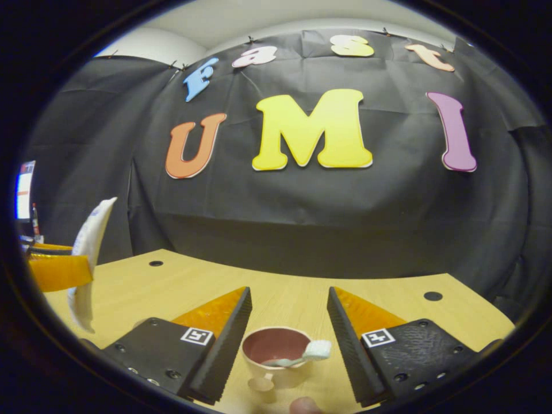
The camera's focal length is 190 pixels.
Query: The spot at pixel (358, 326) and the spot at pixel (242, 255): which of them is farther from the lens?
Result: the spot at pixel (242, 255)
Query: From this vantage point, how far off is the spot at pixel (253, 100) in centimeters? A rough figure will do.
Result: 58cm
Query: farther from camera: the spot at pixel (372, 160) or the spot at pixel (154, 223)?
Result: the spot at pixel (154, 223)
Query: How far from the camera would you say the spot at pixel (342, 276) is in centimeters? A rough figure will do.
Result: 47cm
Query: distance from camera to the spot at pixel (364, 244) in centimeters? A rough figure will do.
Result: 44cm
